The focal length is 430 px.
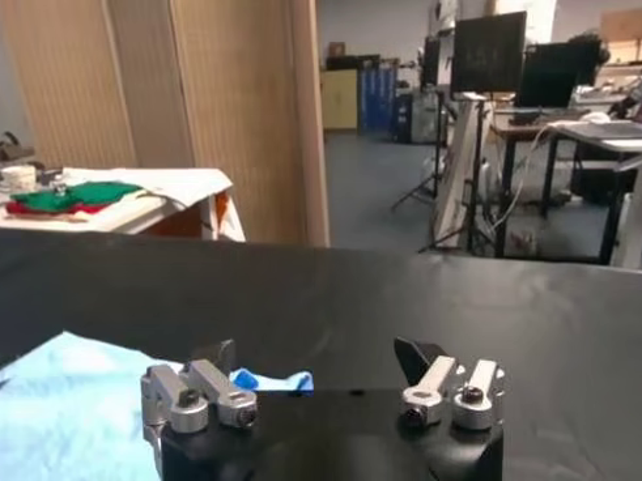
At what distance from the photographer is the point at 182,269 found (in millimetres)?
635

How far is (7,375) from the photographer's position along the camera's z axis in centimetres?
36.7

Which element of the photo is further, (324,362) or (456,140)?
(456,140)

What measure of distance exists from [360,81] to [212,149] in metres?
5.165

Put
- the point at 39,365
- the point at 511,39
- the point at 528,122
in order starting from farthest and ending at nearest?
the point at 528,122 → the point at 511,39 → the point at 39,365

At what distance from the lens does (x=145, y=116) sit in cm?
208.7

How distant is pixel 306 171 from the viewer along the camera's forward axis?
6.283 feet

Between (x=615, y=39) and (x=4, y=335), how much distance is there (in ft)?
23.530

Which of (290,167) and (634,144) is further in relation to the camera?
(290,167)

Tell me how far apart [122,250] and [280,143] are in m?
1.390

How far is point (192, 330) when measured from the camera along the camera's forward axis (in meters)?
0.484

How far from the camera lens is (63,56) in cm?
201.3

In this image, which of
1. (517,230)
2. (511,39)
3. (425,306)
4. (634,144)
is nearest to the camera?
(425,306)

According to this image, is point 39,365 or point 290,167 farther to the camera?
point 290,167

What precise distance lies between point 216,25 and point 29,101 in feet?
3.510

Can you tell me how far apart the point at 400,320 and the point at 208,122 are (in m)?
1.647

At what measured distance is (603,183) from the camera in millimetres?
3335

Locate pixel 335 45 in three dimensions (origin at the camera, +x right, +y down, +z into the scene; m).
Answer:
(0.210, -2.988, 6.642)

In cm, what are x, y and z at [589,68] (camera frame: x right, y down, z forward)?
(200.8, -129.0, 335.3)

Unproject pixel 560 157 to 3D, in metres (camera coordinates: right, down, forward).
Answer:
(2.118, -0.736, 3.942)

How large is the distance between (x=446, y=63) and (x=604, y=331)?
2.696m

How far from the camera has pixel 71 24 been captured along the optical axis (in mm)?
1973

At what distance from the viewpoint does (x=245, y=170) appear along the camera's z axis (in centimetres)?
201.5
